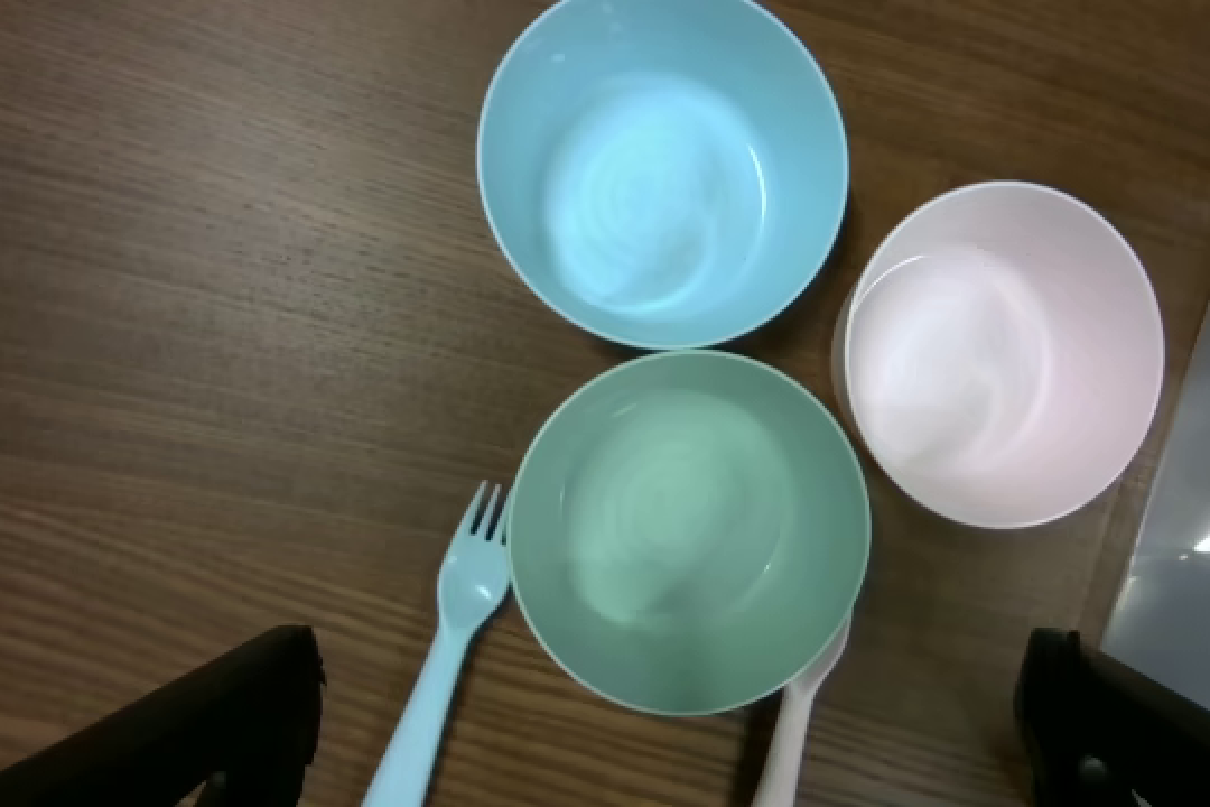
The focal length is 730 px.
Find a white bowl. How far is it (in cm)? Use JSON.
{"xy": [998, 350], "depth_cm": 29.5}
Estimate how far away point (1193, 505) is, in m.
0.304
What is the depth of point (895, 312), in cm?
28.9
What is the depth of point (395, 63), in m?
0.264
